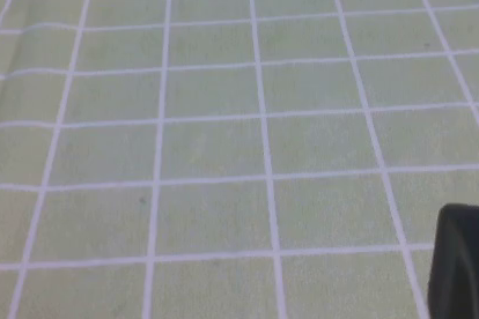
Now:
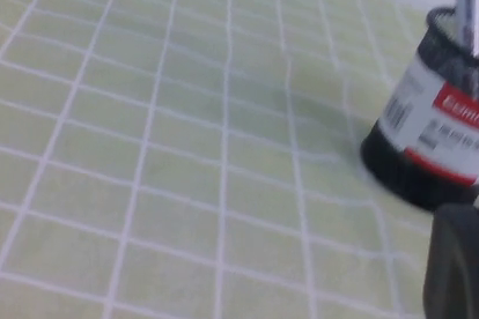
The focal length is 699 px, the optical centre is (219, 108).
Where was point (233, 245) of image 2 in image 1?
[374, 88]
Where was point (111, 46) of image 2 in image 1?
out of view
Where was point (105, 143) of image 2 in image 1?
[217, 33]
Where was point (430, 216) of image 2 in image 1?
out of view
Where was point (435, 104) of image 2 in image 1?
out of view
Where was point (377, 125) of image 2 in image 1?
out of view
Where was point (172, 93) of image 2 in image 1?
out of view
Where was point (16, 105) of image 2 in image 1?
[122, 26]
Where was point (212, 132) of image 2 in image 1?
out of view
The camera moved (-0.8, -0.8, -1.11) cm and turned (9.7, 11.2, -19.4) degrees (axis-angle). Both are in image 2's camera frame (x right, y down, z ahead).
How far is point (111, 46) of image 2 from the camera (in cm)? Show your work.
Same point in image 1: out of view, so can't triangulate
Depth by eye ~ 47.7 cm
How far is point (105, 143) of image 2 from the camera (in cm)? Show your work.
Same point in image 1: (217, 33)
Lens distortion: small
With the camera's turn undone = (217, 33) rotated by (-9.7, -11.2, 19.4) degrees = (87, 130)
Shift in x = 87 - 105 = -18 px
Pixels from centre = 87 - 219 = -132 px
Depth = (focal length * move right - pixels from centre * move ahead) / shift = (699 * (-0.8) - (-132) * (-1.11)) / (-18) = (-559.2 - 146.52) / (-18) = -705.72 / (-18) = 39.2 cm
